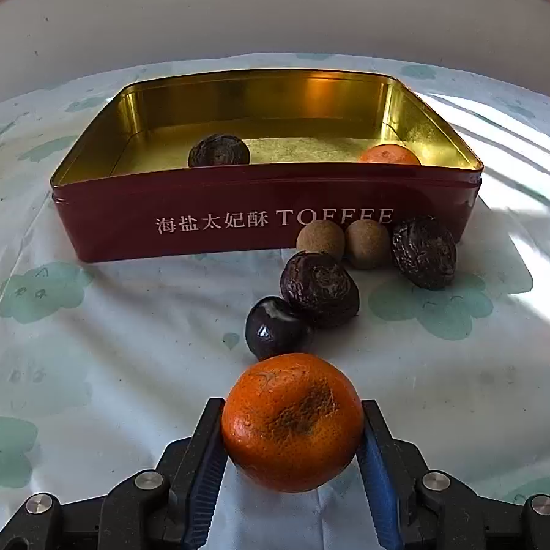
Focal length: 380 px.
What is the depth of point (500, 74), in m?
0.584
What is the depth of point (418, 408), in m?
0.142
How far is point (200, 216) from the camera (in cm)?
17.5
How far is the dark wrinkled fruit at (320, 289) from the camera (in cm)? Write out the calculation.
Real size ≈ 3.6 cm
Edges: (290, 259), (349, 318)
Size in the image = sqrt((349 - 290)^2 + (318 - 259)^2) = 83 px
Distance = focal length * real size / size in the image = 380 * 3.6 / 83 = 16.5 cm
